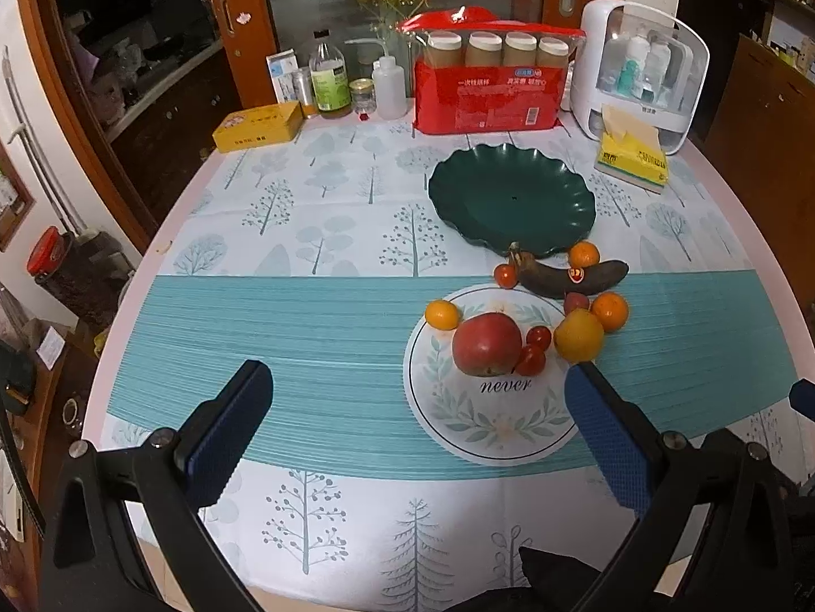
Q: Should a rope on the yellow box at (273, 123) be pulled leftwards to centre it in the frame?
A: no
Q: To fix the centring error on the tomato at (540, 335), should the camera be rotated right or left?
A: right
